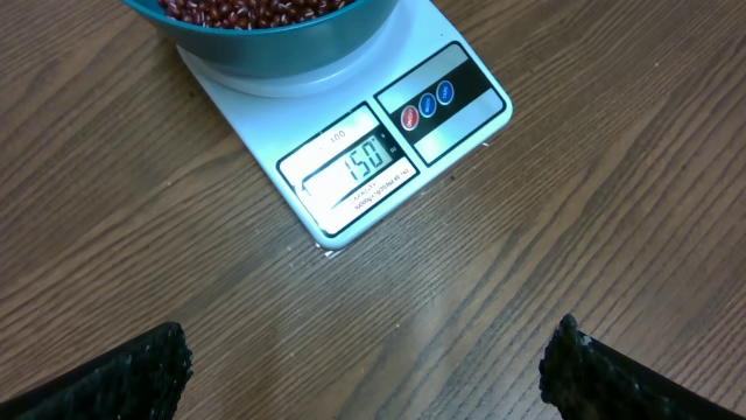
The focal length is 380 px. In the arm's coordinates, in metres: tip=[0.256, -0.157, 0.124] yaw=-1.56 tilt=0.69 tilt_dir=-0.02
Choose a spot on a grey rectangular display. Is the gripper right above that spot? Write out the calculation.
Grey rectangular display: at (356, 163)
Spot straight below the gripper: (366, 320)
Offset right in the image ≈ -0.007 m
Offset up in the image ≈ 0.091 m
Image right, in the arm's axes = (cos(yaw), sin(yaw)) = (cos(-1.56), sin(-1.56)) = (0.011, -1.000)
Image up, in the arm's axes = (-sin(yaw), cos(yaw)) = (1.000, 0.011)
Move = offset right × image right + offset up × image up = -0.007 × (0.011, -1.000) + 0.091 × (1.000, 0.011) = (0.091, 0.008) m
Goal = tip + move = (0.256, -0.157) + (0.091, 0.008) = (0.347, -0.149) m
Length of the move = √(0.091² + 0.008²) = 0.091 m
Lined up (within 0.02 m)? 0.091 ≥ 0.02, so no
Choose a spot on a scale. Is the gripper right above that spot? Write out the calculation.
Scale: at (455, 70)
Spot straight below the gripper: (366, 320)
Offset right in the image ≈ 0.055 m
Offset up in the image ≈ 0.154 m
Image right, in the arm's axes = (cos(yaw), sin(yaw)) = (cos(-1.56), sin(-1.56)) = (0.011, -1.000)
Image up, in the arm's axes = (-sin(yaw), cos(yaw)) = (1.000, 0.011)
Move = offset right × image right + offset up × image up = 0.055 × (0.011, -1.000) + 0.154 × (1.000, 0.011) = (0.155, -0.053) m
Goal = tip + move = (0.256, -0.157) + (0.155, -0.053) = (0.411, -0.210) m
Length of the move = √(0.155² + (-0.053)²) = 0.164 m
Lined up (within 0.02 m)? 0.164 ≥ 0.02, so no
